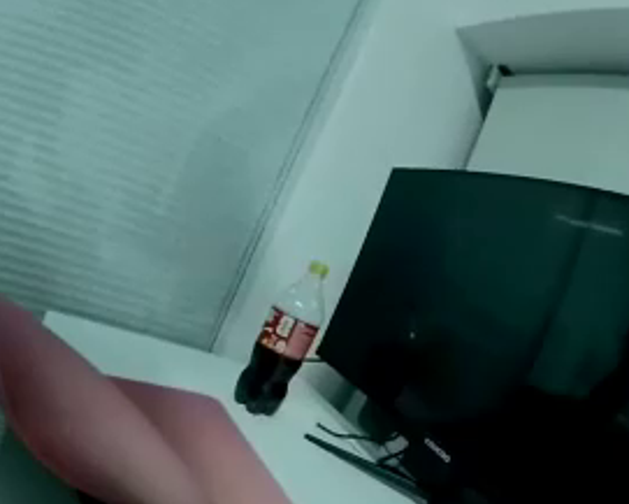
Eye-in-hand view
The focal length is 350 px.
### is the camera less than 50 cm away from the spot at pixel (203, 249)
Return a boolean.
False

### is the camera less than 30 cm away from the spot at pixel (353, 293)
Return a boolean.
False

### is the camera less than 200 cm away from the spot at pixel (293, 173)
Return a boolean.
True

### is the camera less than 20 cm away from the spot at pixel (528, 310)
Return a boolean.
False

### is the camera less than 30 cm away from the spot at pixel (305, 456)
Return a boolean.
False

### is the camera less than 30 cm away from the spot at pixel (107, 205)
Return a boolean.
False

